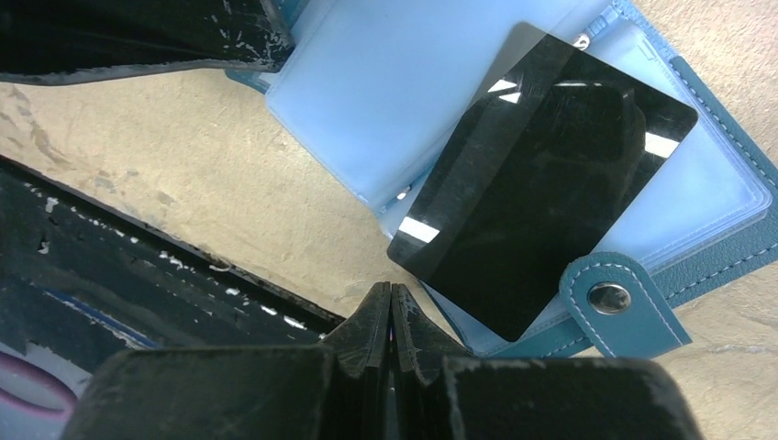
1. Edge to edge, how wide is the silver snap button seen at (608, 297) in m? Return JSON.
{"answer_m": 0.011}
